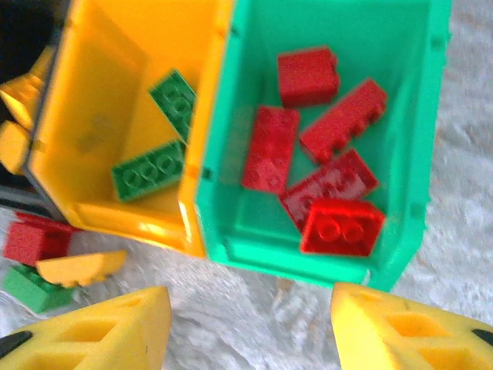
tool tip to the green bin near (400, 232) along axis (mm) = 57
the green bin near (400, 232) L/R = right
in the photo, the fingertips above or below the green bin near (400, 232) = below
